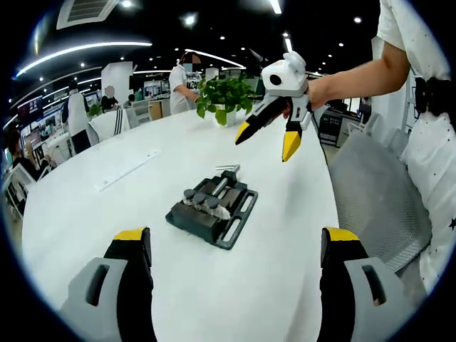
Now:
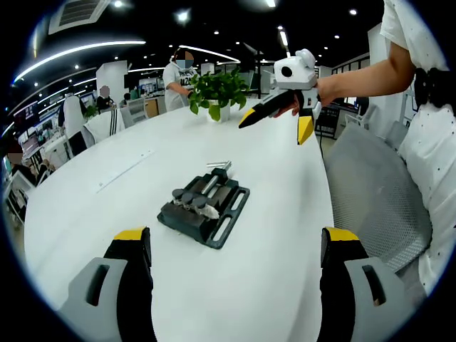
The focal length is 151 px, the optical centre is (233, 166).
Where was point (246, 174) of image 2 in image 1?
[255, 178]
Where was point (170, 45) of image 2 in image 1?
[176, 49]
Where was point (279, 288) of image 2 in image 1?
[288, 288]
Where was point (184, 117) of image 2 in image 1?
[189, 121]
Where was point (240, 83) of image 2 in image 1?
[247, 88]
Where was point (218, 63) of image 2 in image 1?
[223, 68]
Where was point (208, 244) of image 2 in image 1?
[218, 244]
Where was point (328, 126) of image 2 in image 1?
[330, 134]
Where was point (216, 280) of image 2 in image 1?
[226, 280]
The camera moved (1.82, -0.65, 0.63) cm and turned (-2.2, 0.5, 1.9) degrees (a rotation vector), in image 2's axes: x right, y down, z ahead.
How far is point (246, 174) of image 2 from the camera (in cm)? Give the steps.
Same point in image 1: (255, 178)
Lens distortion: small
Without the rotation = (255, 178) rotated by (2.2, -0.5, -1.9) degrees = (254, 171)
Parallax in x = 254 - 246 = 8 px, too small to triangulate
Depth by eye ≈ 39.4 cm
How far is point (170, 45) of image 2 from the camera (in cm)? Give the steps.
Same point in image 1: (176, 49)
Lens distortion: too large to triangulate
Depth by eye ≈ 362.5 cm
